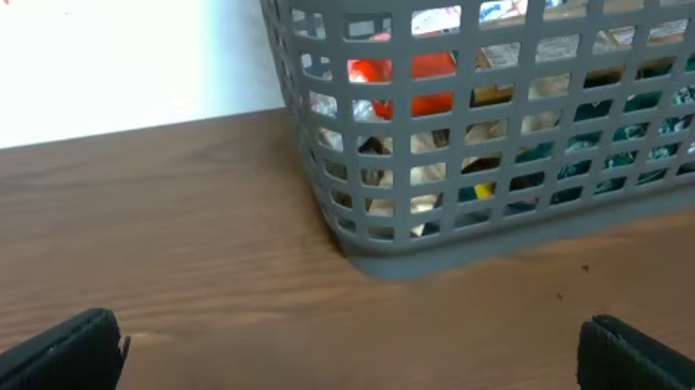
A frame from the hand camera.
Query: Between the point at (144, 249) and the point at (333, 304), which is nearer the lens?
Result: The point at (333, 304).
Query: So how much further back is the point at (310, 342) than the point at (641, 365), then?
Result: 233 millimetres.
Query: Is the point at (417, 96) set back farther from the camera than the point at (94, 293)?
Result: No.
